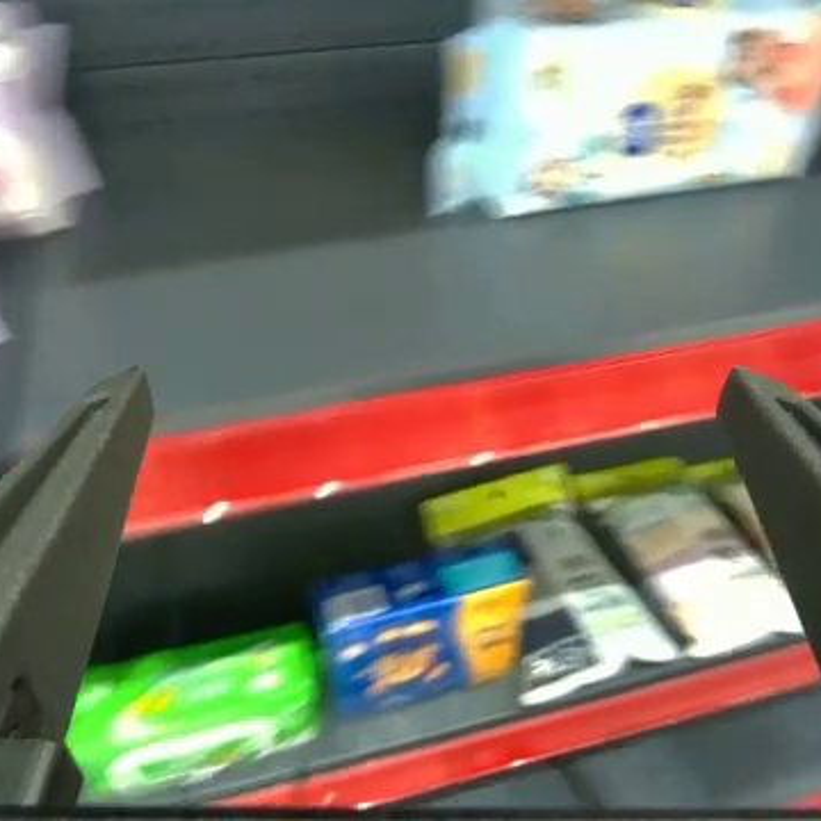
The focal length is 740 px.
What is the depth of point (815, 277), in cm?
39.8
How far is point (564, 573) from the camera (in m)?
0.714
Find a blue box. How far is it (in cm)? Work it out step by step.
Location: (423, 616)
Endpoints: (325, 651), (526, 606)
Size in pixels = √((526 - 325)² + (651 - 606)²) = 206 px
True size ≈ 16.6 cm
Distance = focal length × true size / size in pixels = 740 × 16.6 / 206 = 59.6 cm
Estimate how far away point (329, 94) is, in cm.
54.4
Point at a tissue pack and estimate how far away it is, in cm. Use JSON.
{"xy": [616, 101], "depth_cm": 41.0}
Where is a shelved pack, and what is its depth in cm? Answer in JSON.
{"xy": [721, 594], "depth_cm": 71.2}
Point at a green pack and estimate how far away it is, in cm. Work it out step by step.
Location: (194, 708)
Endpoints: (181, 647), (207, 775)
Size in pixels = √((207 - 181)² + (775 - 647)²) = 131 px
True size ≈ 10.4 cm
Distance = focal length × true size / size in pixels = 740 × 10.4 / 131 = 58.7 cm
